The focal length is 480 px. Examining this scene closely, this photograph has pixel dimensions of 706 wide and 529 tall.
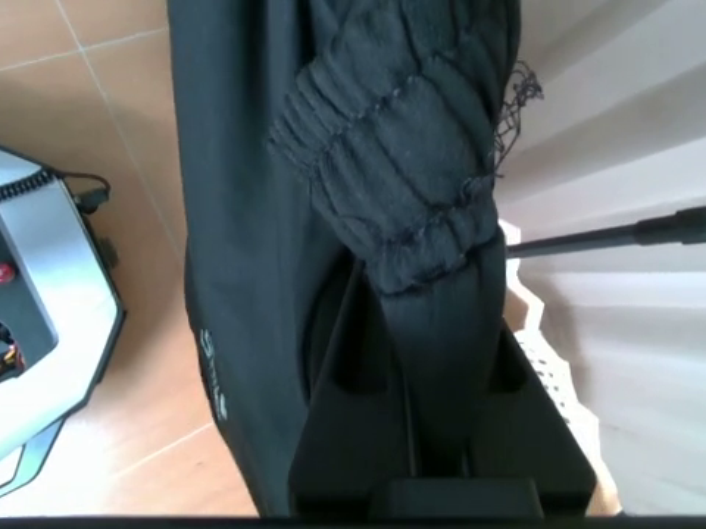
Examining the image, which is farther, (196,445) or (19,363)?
(196,445)

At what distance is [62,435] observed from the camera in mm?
927

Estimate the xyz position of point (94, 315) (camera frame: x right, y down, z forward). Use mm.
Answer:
(-392, 77, 734)

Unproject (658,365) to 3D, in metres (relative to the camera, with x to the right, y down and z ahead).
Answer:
(0.636, 0.210, 0.947)

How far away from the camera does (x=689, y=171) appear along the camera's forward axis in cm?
77.0

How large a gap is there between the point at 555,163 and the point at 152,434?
1054mm

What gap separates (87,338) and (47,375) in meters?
0.078

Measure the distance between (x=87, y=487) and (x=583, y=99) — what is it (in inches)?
48.99

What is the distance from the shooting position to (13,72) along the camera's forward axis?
916mm

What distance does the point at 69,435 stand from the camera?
0.932 m

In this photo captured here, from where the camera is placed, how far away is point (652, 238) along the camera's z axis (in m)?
0.445

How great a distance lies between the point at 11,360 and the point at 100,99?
20.56 inches

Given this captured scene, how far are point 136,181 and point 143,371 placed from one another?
38.6 cm

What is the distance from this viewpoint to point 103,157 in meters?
0.960

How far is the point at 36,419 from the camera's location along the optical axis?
2.377ft

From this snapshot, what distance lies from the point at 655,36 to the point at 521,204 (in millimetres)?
545

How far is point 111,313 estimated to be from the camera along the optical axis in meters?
0.742

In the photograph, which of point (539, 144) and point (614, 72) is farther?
point (539, 144)

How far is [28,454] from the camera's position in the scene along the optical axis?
2.492ft

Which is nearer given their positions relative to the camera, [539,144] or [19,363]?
[19,363]

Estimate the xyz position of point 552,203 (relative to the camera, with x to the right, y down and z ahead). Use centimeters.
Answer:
(49.3, -15.1, 114.4)
